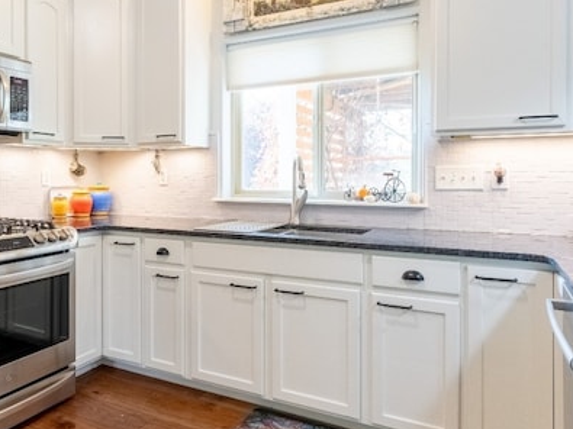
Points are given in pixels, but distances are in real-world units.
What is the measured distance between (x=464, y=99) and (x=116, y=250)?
203cm

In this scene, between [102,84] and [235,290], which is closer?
[235,290]

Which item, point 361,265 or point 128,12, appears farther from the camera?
point 128,12

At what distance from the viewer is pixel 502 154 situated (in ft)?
8.06

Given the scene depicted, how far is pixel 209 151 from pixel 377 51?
1231mm

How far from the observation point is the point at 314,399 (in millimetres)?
2299

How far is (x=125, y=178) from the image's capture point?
3.37m

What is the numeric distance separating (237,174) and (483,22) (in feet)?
5.54

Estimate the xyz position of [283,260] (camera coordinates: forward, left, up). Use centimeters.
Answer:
(230, 2, -22)

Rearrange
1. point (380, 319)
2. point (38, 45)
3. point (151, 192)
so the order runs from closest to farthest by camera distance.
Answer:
point (380, 319) → point (38, 45) → point (151, 192)

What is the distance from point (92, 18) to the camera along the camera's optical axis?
281cm

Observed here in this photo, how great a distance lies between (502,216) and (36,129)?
261 cm

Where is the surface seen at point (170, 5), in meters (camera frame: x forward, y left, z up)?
(2.78, 0.73, 1.32)

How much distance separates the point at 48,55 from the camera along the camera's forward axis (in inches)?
104

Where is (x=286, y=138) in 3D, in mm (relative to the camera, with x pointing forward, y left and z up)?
(3040, 9, 501)

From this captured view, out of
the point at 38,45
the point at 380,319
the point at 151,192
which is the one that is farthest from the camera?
the point at 151,192

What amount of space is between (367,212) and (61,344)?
1.83 metres

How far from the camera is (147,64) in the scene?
287cm

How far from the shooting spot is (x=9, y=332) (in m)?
2.10

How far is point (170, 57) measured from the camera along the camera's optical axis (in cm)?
281

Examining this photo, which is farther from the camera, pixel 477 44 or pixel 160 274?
pixel 160 274

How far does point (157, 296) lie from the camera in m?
2.61

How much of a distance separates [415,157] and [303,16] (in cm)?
105
